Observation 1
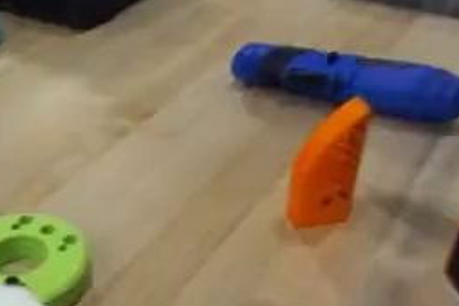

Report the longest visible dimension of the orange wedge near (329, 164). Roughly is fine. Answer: 9 cm
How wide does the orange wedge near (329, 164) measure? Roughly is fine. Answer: 4 cm
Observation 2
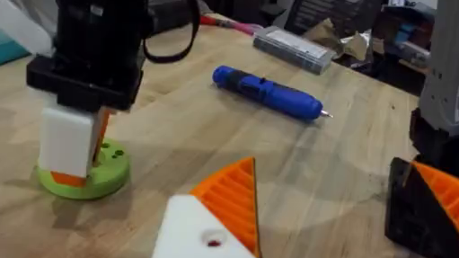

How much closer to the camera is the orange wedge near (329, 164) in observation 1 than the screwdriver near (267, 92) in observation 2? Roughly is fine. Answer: 15 cm
